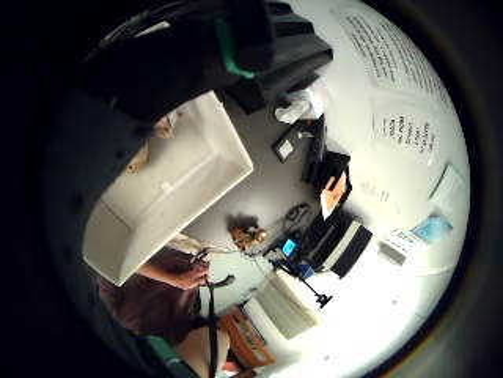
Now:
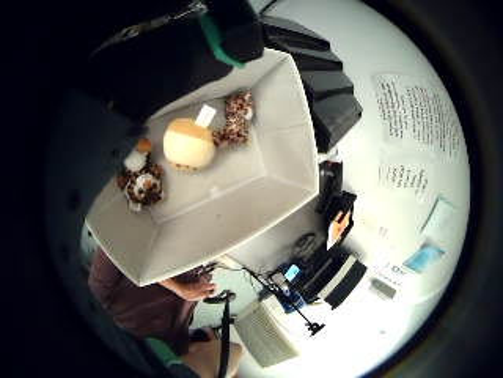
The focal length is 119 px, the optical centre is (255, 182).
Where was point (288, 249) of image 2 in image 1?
[279, 224]
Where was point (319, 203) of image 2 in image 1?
[305, 171]
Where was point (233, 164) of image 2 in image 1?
[173, 151]
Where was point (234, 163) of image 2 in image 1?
[175, 149]
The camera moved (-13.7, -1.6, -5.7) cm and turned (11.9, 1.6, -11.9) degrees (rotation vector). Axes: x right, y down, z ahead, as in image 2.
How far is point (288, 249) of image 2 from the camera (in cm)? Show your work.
In image 1: (279, 224)
Lens distortion: too large to triangulate
Depth by eye ≈ 59.1 cm
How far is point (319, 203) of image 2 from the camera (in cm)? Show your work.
In image 1: (305, 171)
Lens distortion: too large to triangulate
Depth by eye ≈ 62.9 cm
